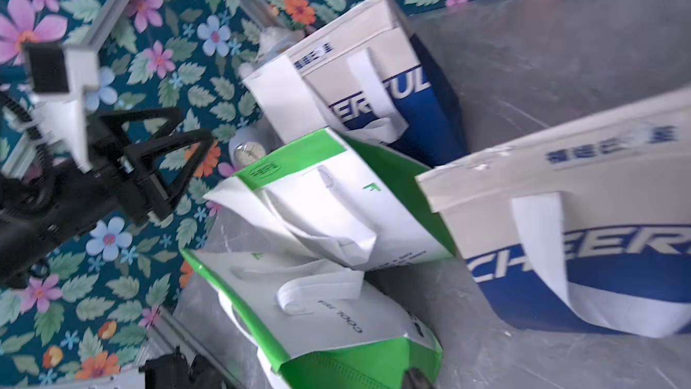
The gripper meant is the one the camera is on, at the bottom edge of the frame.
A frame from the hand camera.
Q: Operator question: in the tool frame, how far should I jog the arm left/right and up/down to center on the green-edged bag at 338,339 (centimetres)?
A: Right 2.9 centimetres / down 14.2 centimetres.
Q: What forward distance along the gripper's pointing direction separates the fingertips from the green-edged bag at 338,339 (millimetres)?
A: 142 millimetres.
